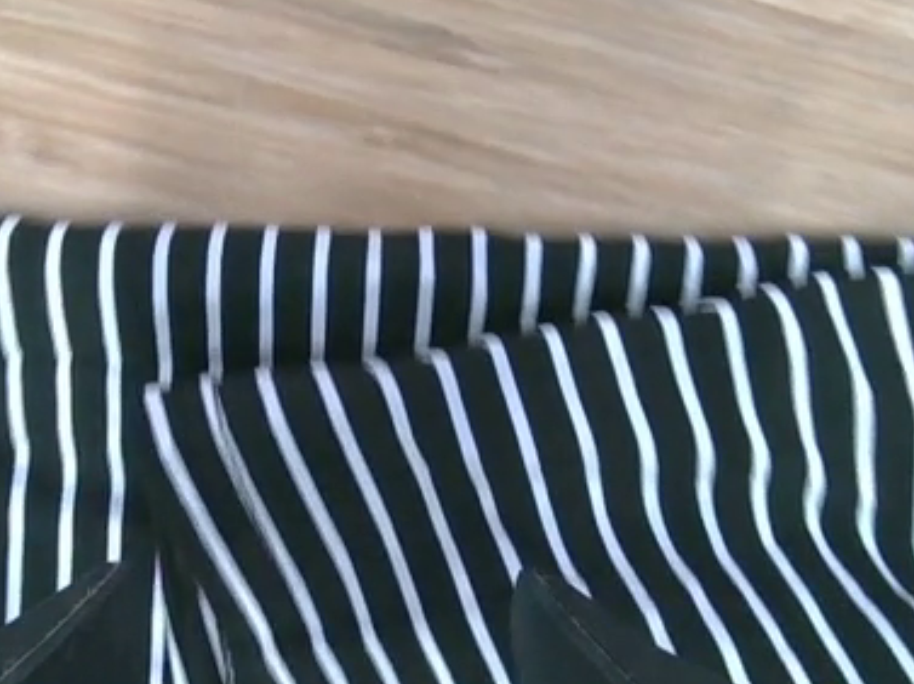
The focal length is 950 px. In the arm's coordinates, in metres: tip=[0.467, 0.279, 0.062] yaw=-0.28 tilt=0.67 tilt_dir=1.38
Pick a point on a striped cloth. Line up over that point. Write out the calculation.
Striped cloth: pixel (801, 454)
Going straight down, the gripper lands at: (337, 525)
Error right in the image ~ 0.087 m
Error up in the image ~ 0.015 m
Image right, in the arm's axes = (cos(yaw), sin(yaw)) = (cos(-0.28), sin(-0.28)) = (0.961, -0.276)
Image up, in the arm's axes = (-sin(yaw), cos(yaw)) = (0.276, 0.961)
Move = error right * image right + error up * image up = 0.087 * (0.961, -0.276) + 0.015 * (0.276, 0.961) = (0.088, -0.010) m
Target = tip + move = (0.467, 0.279) + (0.088, -0.010) = (0.555, 0.269) m
Length of the move = sqrt(0.088**2 + (-0.010)**2) = 0.089 m
Lined up before moving (within 0.02 m)? 0.089 >= 0.02, so no
